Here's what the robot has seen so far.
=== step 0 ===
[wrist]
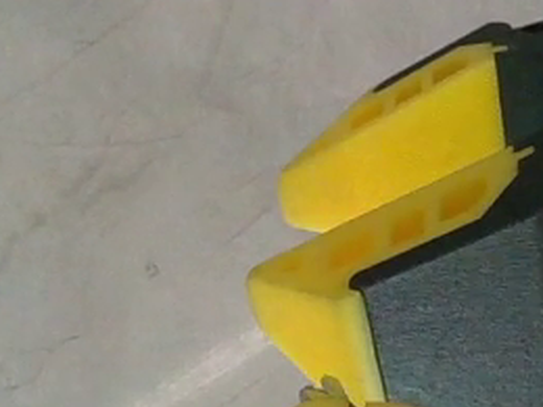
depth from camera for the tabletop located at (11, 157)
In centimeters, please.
31.7 cm.
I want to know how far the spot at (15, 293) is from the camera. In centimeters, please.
32.4 cm.
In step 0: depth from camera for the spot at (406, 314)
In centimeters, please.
13.8 cm.
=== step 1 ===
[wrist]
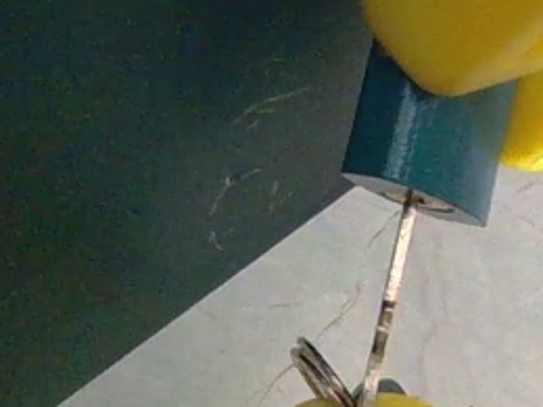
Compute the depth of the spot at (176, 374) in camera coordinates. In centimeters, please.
15.3 cm.
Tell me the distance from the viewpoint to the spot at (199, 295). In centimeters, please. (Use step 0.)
35.3 cm.
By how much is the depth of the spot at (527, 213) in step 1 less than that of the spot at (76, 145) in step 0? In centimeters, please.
10.8 cm.
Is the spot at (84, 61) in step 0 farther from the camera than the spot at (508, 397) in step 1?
Yes.
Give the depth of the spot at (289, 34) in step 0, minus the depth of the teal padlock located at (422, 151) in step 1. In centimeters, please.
27.0 cm.
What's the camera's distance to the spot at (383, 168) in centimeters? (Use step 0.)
19.7 cm.
